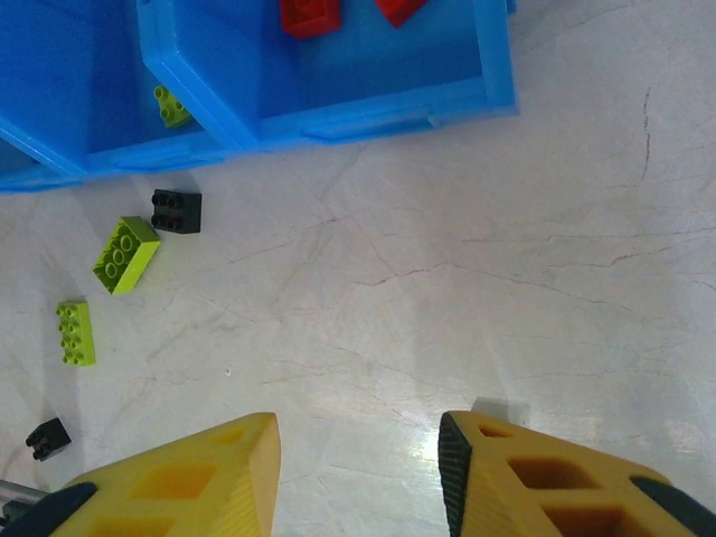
To get rid of the green lego at <130, 248> with a single half-width crop, which side should I cut away, right or left? left
If the camera pans right, does the lime-green brick at <75, 329> leave the frame earlier or later than whatever is at the centre right now? earlier
